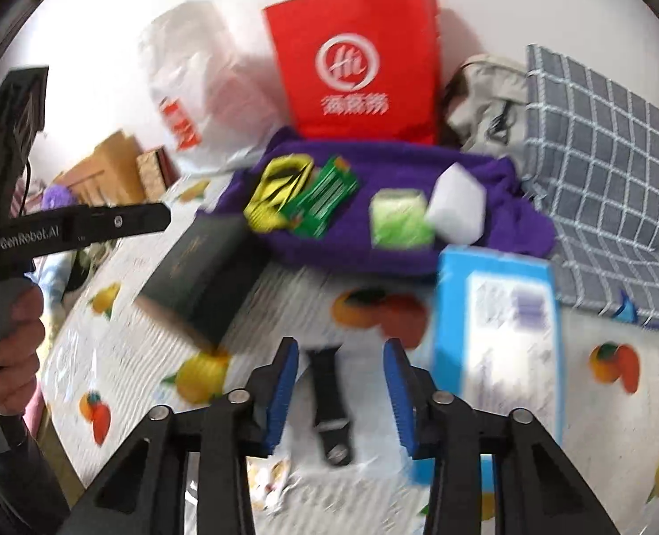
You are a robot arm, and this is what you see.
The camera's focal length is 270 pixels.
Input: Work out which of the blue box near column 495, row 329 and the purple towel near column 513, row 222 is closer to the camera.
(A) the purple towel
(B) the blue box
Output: (B)
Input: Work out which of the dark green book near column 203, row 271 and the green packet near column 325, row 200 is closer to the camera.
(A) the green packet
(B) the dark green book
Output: (B)
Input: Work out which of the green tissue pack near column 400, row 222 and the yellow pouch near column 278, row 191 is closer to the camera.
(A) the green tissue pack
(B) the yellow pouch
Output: (A)
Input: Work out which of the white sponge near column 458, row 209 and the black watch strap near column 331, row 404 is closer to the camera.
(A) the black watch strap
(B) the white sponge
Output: (A)
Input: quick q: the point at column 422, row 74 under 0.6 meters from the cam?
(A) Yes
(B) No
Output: (A)
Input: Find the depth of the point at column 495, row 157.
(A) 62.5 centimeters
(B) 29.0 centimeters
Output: (B)
